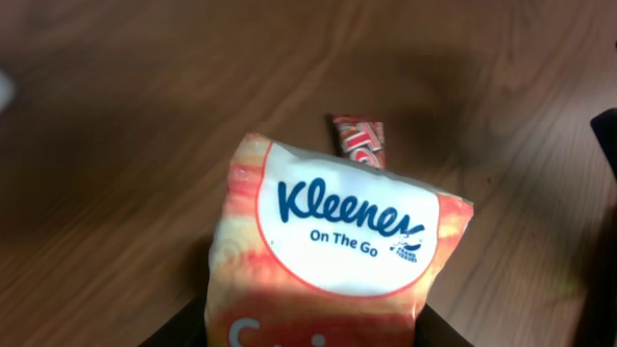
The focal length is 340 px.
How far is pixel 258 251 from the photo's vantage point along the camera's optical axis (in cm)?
6.8

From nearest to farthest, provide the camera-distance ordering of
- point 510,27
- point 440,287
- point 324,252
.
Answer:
point 324,252
point 440,287
point 510,27

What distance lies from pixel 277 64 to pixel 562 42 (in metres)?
0.42

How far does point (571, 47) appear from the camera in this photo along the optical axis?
48.6 centimetres

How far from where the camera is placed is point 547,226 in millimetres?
388

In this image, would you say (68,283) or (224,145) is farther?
(224,145)

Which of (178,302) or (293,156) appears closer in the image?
(293,156)

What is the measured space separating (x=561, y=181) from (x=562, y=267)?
10.3 centimetres

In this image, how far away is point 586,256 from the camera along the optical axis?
0.39 m

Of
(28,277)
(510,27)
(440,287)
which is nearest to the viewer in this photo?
(28,277)

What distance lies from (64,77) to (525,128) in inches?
20.07

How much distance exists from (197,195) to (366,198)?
261mm

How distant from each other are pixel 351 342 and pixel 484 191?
0.37m

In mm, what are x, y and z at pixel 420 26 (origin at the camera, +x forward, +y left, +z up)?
(430, -141, 185)

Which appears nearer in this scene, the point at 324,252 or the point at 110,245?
the point at 324,252

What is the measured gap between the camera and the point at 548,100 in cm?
44.6

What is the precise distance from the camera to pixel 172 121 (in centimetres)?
31.9

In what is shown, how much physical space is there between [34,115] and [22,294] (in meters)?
0.15

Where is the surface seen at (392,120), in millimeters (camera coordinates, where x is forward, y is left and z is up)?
(378, -93, 59)

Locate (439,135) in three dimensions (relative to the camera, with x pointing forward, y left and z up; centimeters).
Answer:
(38.8, -14.9, 4.3)

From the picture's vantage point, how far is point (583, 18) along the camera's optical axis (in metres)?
0.51

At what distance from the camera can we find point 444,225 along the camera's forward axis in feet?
0.23

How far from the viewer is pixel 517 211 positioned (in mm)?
384
